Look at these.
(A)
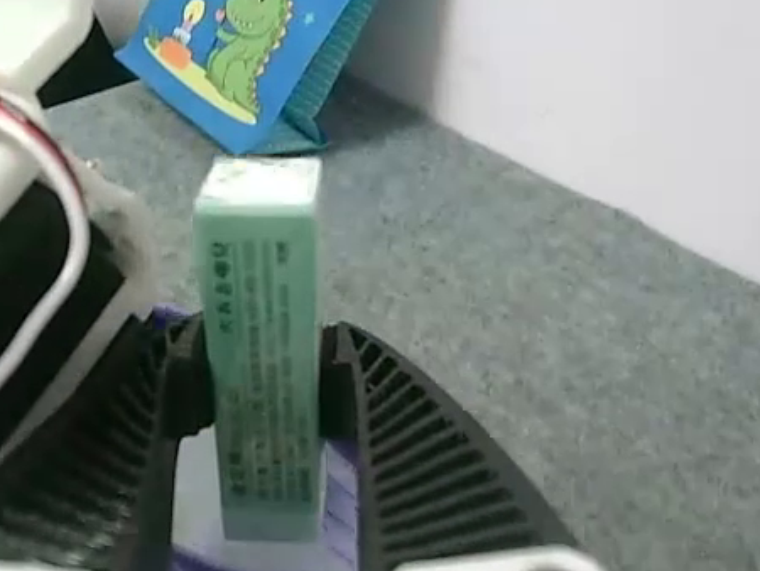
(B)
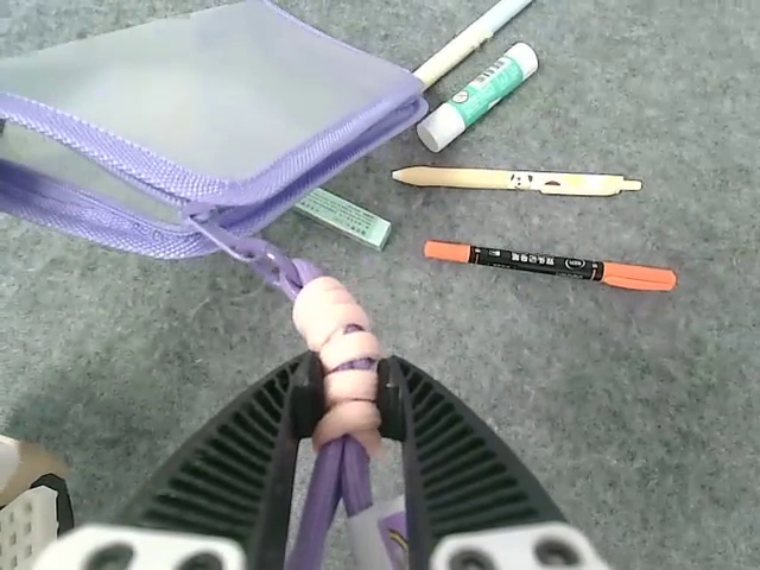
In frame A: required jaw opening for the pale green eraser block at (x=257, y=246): 17 millimeters
